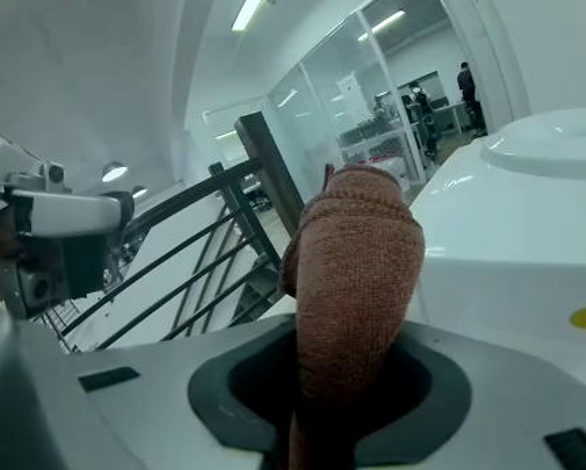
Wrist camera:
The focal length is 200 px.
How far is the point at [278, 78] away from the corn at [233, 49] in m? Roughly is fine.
I don't see the corn anywhere in the frame.
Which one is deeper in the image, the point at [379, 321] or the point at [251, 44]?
The point at [251, 44], I'd say.
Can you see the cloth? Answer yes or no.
Yes
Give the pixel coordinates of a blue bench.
I can't find the blue bench in this picture.
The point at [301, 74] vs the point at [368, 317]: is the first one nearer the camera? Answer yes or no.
No
